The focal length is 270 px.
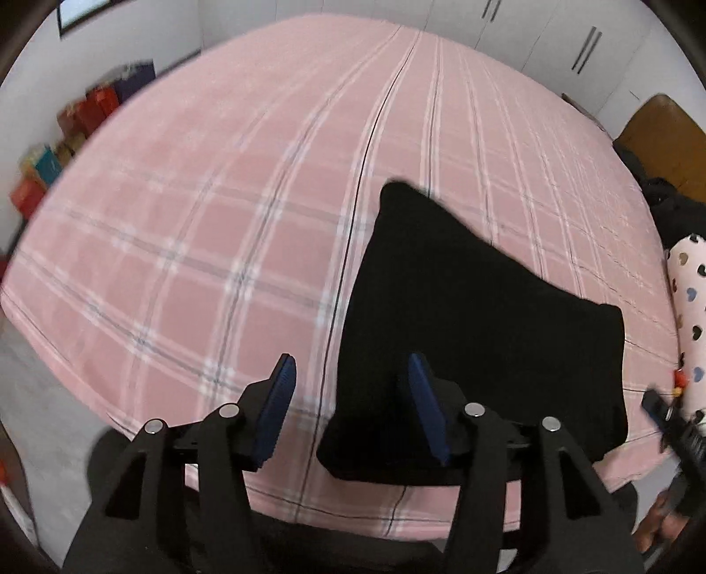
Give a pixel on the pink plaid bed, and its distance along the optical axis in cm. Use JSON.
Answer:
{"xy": [220, 220], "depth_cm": 24.4}

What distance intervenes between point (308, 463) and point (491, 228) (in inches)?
12.22

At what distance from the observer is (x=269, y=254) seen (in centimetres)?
23.6

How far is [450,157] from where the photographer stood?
33.7cm

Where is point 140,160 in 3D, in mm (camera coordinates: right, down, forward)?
(-303, -179, 267)

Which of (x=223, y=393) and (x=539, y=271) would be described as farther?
(x=539, y=271)

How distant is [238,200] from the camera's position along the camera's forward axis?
25.7 cm

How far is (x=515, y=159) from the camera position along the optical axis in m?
0.38

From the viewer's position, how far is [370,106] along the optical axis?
368 mm

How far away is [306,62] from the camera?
0.44 m

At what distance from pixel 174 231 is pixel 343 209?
0.589ft

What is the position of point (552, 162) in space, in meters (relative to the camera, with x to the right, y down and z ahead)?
(0.426, -0.263, 0.415)

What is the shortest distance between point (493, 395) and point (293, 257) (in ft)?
0.71

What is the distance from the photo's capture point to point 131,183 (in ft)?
0.82

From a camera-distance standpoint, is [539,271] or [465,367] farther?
[539,271]

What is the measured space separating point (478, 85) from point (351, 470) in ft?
2.76

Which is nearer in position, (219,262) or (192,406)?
(192,406)

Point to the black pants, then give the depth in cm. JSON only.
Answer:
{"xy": [480, 335], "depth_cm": 21.7}

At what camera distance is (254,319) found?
21.0 cm
